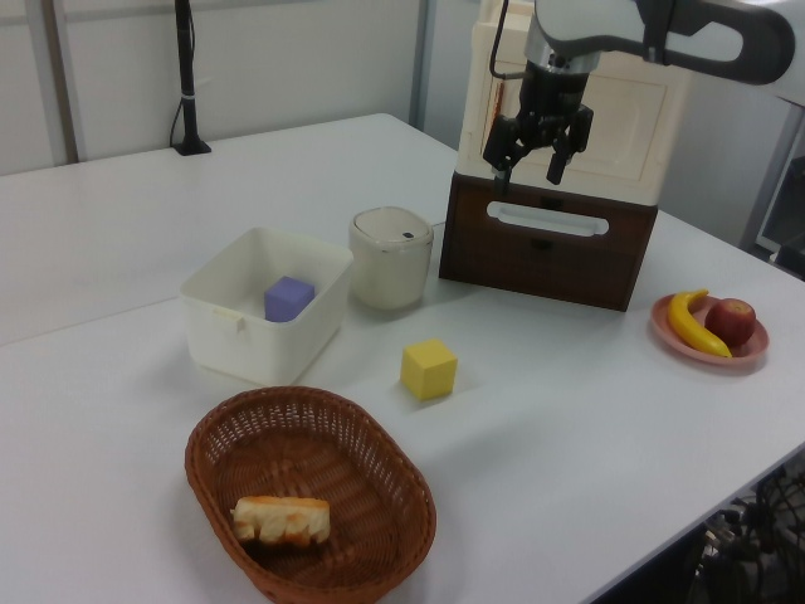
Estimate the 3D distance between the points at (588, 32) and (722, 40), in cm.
12.6
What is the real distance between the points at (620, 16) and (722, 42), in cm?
9.6
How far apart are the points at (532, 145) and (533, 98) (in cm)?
5.9
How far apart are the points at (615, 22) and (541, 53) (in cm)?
18.2
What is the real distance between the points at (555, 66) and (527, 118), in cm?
7.6
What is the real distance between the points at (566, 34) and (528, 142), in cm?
21.8
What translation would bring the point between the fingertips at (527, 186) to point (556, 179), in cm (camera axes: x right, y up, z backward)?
4.0, 1.2, -1.2
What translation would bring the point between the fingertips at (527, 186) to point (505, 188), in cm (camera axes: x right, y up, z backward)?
-3.5, -0.7, 3.8
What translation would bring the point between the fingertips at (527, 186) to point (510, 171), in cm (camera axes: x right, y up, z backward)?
-3.0, 1.1, 5.1
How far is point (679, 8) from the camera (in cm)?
64.6
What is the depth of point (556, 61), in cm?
85.9
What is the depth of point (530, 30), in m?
0.875
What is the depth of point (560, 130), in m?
0.943
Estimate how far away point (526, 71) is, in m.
0.906
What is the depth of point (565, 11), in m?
0.712
